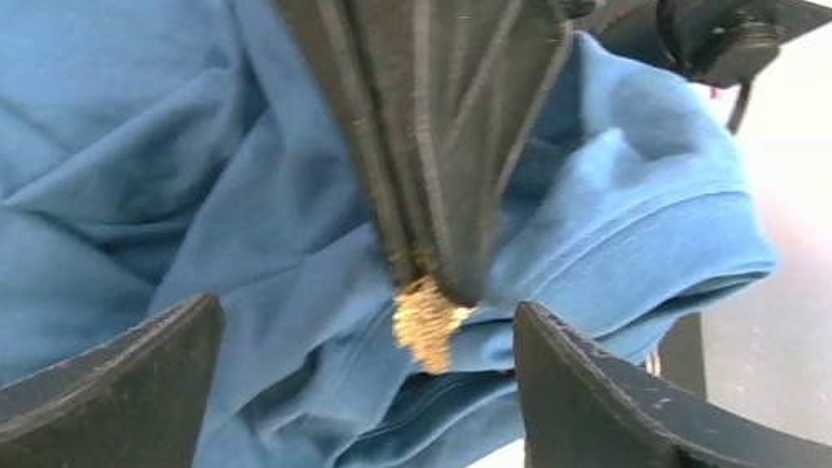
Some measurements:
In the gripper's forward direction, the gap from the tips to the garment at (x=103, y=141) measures 12.3cm.
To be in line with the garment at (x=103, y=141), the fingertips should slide 11.7cm to the left.
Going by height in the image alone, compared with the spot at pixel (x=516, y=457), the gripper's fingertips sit higher.
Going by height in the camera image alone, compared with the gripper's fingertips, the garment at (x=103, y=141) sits higher.
